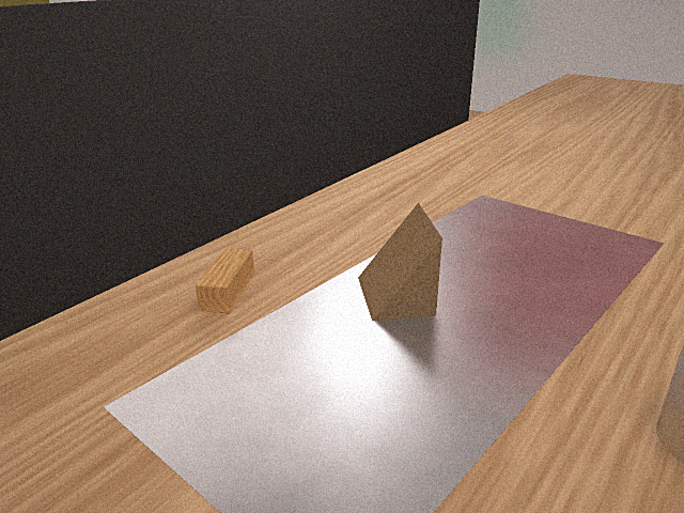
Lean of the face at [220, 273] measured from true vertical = 90°
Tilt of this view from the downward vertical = 63°
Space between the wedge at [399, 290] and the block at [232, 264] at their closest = 10 centimetres
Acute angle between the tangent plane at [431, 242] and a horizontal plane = 53°
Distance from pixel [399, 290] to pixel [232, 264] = 16 centimetres
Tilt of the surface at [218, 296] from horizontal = 90°
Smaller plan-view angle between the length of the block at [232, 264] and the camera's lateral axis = 81°
